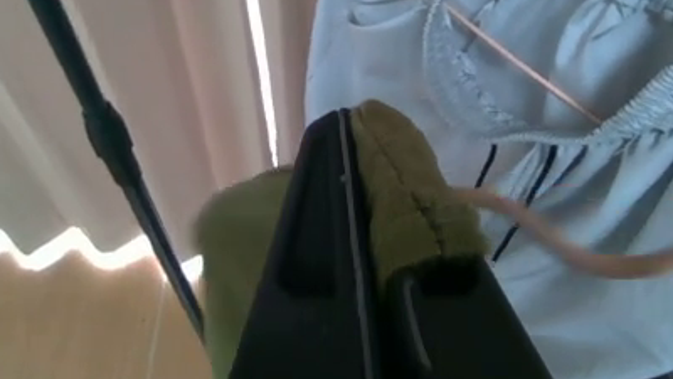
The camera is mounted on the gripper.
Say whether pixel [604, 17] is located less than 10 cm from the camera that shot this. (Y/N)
N
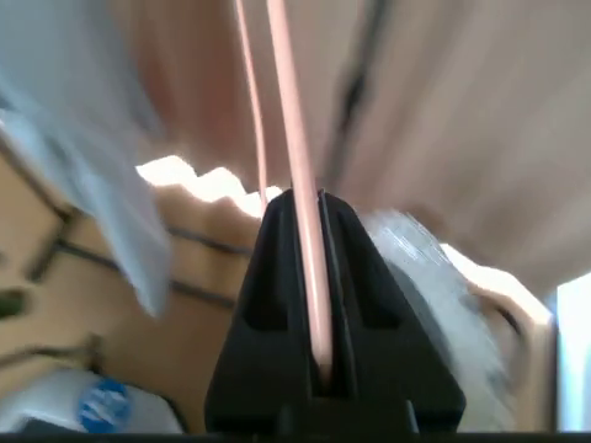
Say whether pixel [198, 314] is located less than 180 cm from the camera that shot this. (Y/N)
Y
